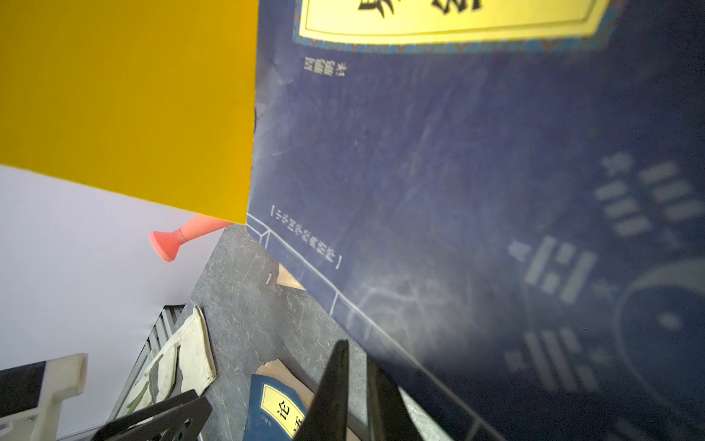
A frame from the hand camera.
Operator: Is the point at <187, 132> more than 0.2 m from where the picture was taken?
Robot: No
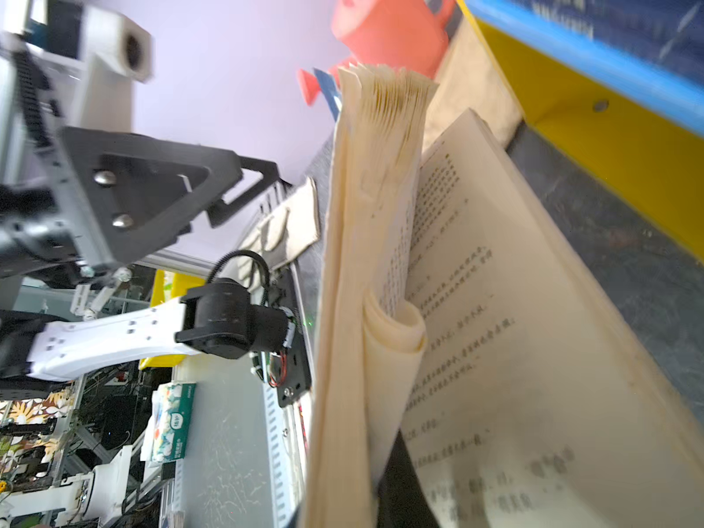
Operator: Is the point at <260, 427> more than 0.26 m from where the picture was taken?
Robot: Yes
